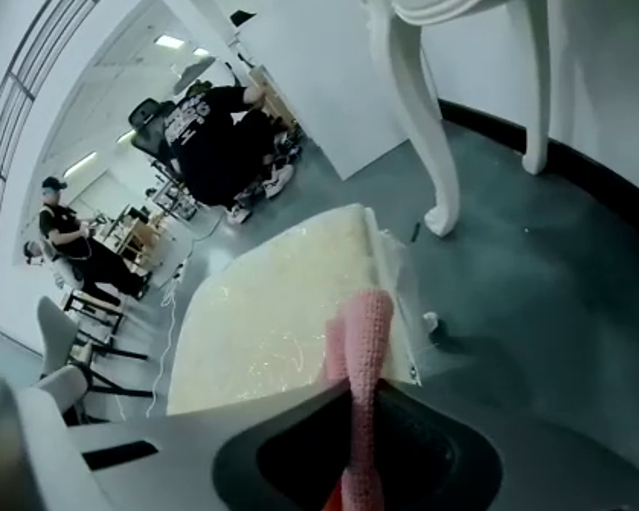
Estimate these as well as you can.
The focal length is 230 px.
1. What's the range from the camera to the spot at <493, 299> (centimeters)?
42.3 cm
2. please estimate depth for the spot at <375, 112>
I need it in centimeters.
88.1 cm
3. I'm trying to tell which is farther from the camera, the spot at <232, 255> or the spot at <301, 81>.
The spot at <232, 255>
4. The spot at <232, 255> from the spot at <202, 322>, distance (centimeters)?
117.9 cm
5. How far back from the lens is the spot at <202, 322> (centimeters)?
22.7 cm
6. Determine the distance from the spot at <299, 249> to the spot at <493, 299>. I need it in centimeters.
48.1 cm
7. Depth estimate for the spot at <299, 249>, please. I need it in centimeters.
19.3 cm
